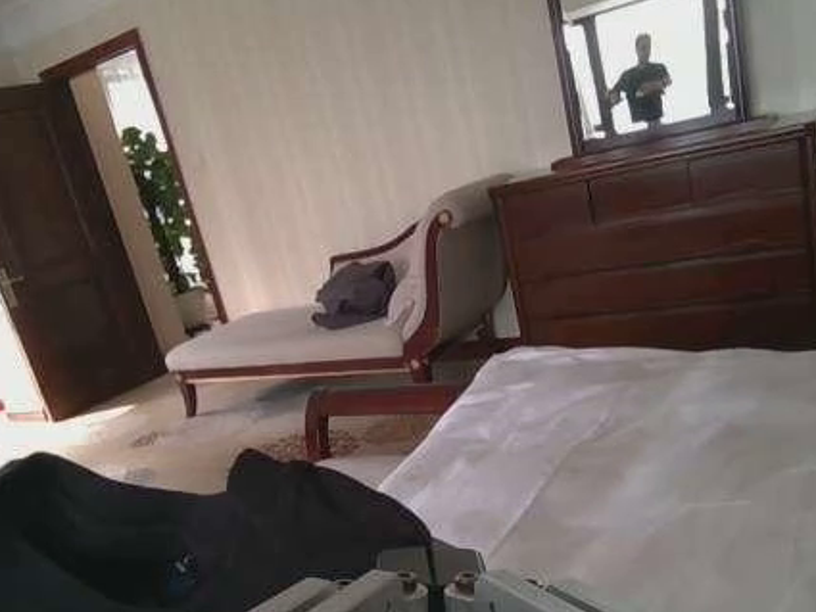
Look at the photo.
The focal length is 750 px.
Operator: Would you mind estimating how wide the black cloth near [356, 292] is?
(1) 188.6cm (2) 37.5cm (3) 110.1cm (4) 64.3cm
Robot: (2)
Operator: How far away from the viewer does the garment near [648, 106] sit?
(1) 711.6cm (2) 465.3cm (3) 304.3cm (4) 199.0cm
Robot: (3)
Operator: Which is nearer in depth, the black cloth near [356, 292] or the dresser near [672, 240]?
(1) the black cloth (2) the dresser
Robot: (2)
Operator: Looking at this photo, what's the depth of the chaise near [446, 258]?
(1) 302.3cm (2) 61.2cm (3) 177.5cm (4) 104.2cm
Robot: (1)
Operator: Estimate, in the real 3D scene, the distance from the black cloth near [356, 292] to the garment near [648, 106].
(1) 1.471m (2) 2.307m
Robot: (1)
